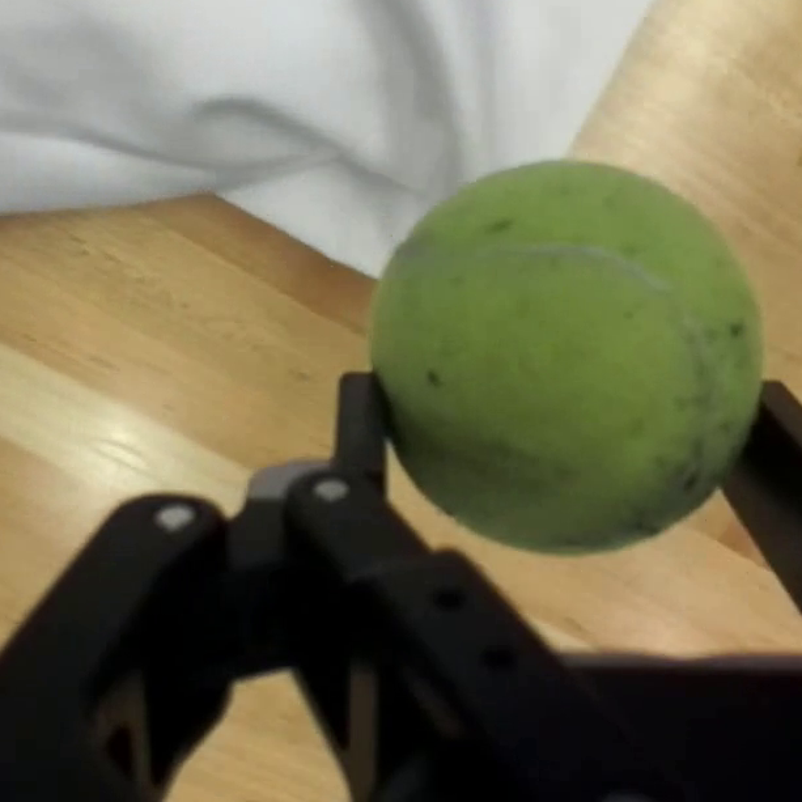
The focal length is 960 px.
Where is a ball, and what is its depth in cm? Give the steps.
Pixel: (565, 357)
Edge pixels: (516, 168), (626, 546)
Size in the image = sqrt((626 - 516)**2 + (546 - 168)**2) = 394 px
Actual size ~ 6.4 cm
Distance = focal length * actual size / size in the image = 960 * 6.4 / 394 = 15.6 cm
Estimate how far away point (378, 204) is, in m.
0.25
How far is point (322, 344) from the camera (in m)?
0.28
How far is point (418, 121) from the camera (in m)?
0.23
